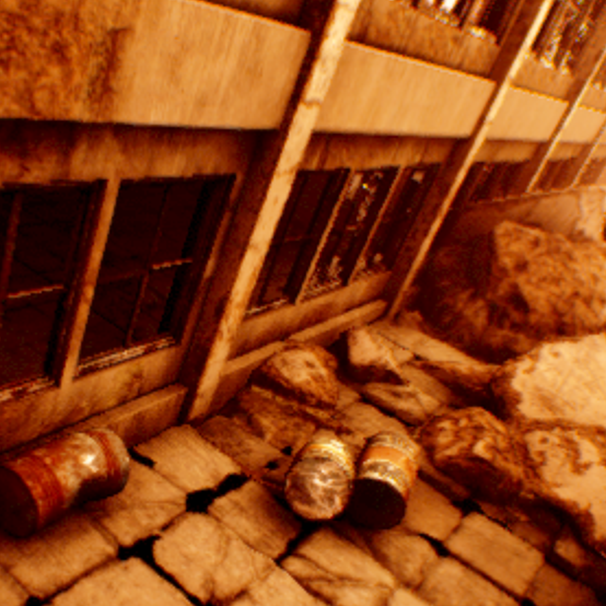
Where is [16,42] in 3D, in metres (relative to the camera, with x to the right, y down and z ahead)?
(-1.32, -1.17, 3.22)

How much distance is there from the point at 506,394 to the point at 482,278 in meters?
3.15

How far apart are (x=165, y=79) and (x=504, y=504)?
18.2ft

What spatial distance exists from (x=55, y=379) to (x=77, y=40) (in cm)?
237

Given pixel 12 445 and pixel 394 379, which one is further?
pixel 394 379

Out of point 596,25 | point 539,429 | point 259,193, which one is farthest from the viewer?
point 596,25

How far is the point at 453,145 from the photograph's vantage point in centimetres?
1011

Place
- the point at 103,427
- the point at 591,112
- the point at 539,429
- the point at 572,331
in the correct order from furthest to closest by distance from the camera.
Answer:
the point at 591,112, the point at 572,331, the point at 539,429, the point at 103,427

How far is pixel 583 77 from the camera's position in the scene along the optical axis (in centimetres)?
1409

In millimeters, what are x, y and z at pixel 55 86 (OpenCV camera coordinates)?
(-1248, -1063, 3533)

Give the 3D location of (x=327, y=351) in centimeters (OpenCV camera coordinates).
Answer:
(26, 67, 935)

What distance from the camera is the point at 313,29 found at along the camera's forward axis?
544cm

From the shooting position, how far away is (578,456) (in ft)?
25.9

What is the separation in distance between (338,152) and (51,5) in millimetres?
4048

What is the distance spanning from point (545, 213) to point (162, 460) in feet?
25.5

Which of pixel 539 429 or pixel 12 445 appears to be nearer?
pixel 12 445

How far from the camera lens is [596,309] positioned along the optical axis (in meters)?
10.8

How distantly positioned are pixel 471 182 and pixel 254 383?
6.00 m

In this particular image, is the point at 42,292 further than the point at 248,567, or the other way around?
the point at 248,567

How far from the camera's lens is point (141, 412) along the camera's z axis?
5883mm

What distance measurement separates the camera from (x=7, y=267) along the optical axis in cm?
404

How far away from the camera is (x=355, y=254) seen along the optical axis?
915cm

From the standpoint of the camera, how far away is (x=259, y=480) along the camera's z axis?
6.54 metres
